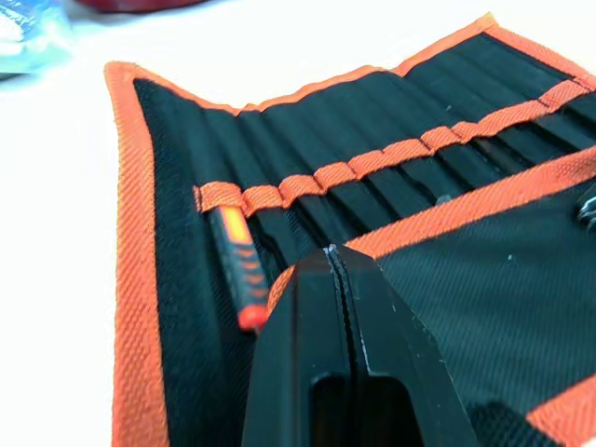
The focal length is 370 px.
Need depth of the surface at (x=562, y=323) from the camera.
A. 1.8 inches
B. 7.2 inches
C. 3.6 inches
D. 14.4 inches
C

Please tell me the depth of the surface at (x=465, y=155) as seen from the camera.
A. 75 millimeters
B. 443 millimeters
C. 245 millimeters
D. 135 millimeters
D

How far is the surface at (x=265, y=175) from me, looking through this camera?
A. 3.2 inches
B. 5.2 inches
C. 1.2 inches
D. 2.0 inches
B

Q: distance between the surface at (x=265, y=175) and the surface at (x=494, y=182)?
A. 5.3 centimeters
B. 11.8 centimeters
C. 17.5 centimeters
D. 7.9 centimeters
D

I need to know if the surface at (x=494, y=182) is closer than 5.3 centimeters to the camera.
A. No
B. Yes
A

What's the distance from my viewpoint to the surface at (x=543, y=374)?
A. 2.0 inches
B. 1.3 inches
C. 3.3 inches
C

